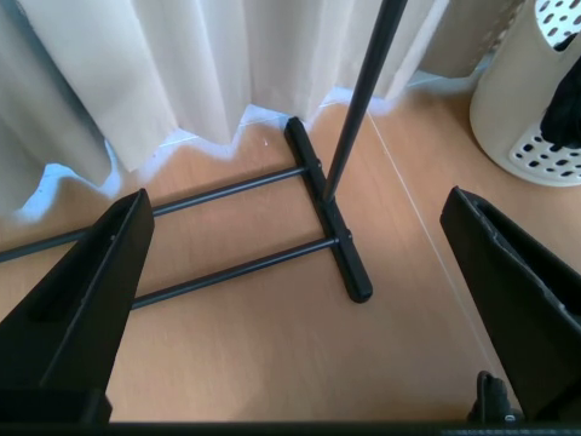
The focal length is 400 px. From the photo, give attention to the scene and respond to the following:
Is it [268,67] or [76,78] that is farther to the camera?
[268,67]

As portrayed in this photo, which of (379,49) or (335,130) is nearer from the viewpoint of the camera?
(379,49)

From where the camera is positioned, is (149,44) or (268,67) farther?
(268,67)

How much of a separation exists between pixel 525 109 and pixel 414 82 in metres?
0.289

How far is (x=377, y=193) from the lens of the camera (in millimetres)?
839

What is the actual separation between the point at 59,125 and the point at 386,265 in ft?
2.025

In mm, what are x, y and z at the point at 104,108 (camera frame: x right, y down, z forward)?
(-288, -170, 597)

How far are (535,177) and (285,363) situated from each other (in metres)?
0.632

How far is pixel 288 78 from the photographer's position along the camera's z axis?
0.747 metres

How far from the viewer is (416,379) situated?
0.699 meters

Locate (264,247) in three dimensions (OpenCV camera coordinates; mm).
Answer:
(-52, 58, 773)

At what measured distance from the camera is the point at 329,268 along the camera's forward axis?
766mm

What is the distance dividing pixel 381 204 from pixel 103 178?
55.7 cm

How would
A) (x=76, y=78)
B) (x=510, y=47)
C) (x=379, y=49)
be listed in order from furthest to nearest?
(x=510, y=47)
(x=76, y=78)
(x=379, y=49)

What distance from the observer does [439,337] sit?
731 millimetres

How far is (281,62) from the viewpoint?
71.7cm

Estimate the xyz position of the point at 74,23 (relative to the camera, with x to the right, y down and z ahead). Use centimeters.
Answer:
(-26.6, -24.0, 47.2)

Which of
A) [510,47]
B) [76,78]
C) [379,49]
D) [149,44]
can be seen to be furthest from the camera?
[510,47]

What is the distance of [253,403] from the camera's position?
2.176 ft

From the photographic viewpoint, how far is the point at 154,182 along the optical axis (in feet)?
2.660

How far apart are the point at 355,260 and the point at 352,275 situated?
2.8cm

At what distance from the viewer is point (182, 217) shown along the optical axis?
2.573ft

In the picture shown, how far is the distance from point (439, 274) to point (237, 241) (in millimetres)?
396
